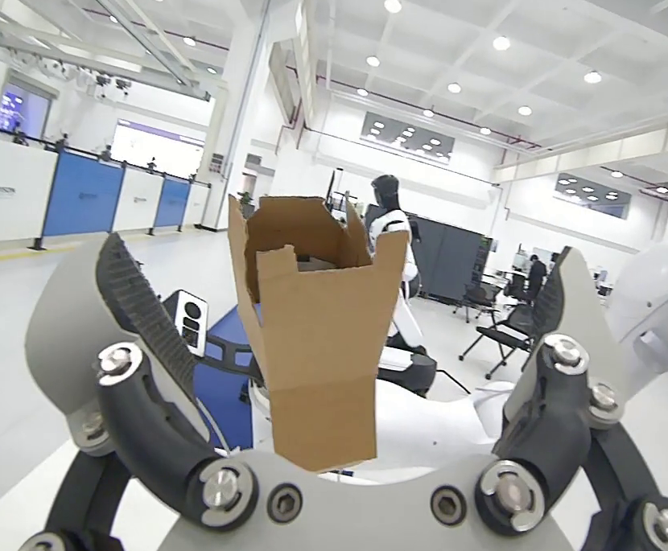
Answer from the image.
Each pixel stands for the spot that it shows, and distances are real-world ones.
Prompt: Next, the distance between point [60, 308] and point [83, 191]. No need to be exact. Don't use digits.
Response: five hundred forty-three centimetres

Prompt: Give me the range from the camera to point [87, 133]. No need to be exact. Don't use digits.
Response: six hundred fifteen centimetres

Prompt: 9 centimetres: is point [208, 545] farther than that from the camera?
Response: no

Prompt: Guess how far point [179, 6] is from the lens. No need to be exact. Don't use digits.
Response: five hundred forty-two centimetres

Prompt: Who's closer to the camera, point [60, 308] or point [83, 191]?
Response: point [60, 308]

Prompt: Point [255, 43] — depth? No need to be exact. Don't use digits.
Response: four hundred sixty-two centimetres

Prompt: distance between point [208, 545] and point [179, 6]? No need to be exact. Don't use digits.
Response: seven hundred ten centimetres

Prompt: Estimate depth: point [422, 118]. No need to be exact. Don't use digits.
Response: six hundred thirty-seven centimetres

